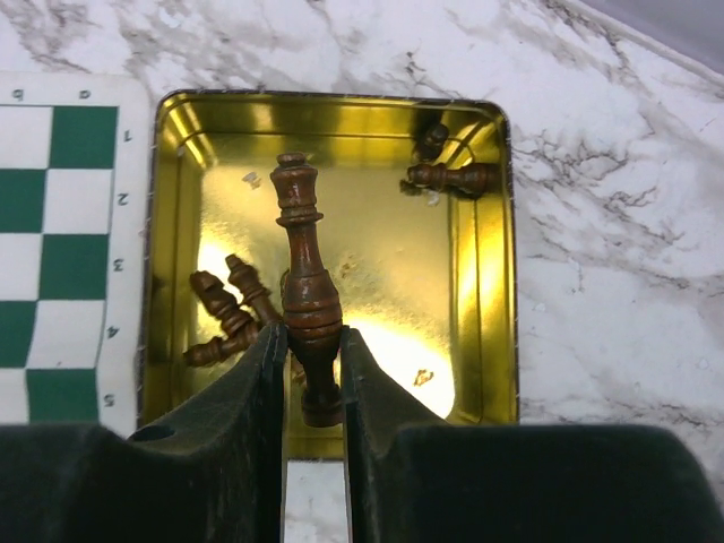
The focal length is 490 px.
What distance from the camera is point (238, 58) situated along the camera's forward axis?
0.287m

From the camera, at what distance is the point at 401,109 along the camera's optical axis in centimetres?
24.7

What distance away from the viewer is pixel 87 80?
27.3 centimetres

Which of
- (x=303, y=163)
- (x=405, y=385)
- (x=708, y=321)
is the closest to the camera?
(x=303, y=163)

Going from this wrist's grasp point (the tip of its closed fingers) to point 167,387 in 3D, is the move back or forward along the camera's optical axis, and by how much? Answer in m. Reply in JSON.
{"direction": "forward", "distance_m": 0.087}

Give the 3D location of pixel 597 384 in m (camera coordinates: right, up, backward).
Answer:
(0.135, -0.065, -0.289)

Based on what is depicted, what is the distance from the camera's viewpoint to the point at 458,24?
307mm

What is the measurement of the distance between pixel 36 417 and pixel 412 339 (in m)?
0.204

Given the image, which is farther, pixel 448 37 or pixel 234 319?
pixel 448 37

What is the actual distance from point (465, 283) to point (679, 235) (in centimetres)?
13.9

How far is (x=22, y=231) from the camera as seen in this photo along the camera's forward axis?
0.848 ft

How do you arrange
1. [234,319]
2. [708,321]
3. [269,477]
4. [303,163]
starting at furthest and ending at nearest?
[708,321] → [234,319] → [303,163] → [269,477]

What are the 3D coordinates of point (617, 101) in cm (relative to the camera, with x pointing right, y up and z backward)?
(15.8, 10.6, -31.3)

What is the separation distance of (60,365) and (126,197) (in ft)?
0.322

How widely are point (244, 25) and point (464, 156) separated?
0.152m

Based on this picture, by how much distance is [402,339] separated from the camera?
0.275m

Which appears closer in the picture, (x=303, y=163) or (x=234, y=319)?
(x=303, y=163)

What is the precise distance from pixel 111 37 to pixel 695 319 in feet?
1.259

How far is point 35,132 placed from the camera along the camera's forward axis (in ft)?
0.873

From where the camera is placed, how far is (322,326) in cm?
13.8

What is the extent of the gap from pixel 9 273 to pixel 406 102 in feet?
0.754

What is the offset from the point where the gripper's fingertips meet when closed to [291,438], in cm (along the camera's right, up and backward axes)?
(-1.9, -5.8, -7.8)

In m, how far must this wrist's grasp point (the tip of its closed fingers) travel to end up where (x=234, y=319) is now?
0.113

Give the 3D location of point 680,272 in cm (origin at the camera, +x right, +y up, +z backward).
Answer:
(19.1, 0.0, -30.4)

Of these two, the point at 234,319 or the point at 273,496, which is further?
the point at 234,319

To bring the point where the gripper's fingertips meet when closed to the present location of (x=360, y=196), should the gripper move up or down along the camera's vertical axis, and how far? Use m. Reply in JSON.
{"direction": "up", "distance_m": 0.063}

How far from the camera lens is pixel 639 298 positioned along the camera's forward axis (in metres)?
0.299
